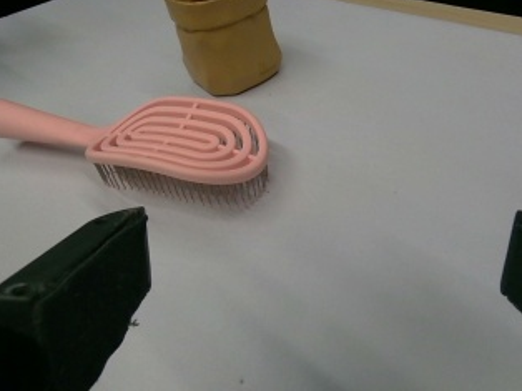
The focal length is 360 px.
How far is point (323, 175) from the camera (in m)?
0.23
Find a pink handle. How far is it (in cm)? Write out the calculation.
Position in the image: (9, 120)
Opposite edges: (37, 142), (45, 111)
Span in pixels = √((45 - 37)² + (142 - 111)²) = 32 px
Real span ≈ 2.3 cm
Distance = focal length · real span / span in pixels = 360 · 2.3 / 32 = 25.9 cm
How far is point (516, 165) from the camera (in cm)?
22.1
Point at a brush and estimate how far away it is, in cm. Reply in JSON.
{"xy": [185, 152], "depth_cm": 20.7}
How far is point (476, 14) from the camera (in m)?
0.42
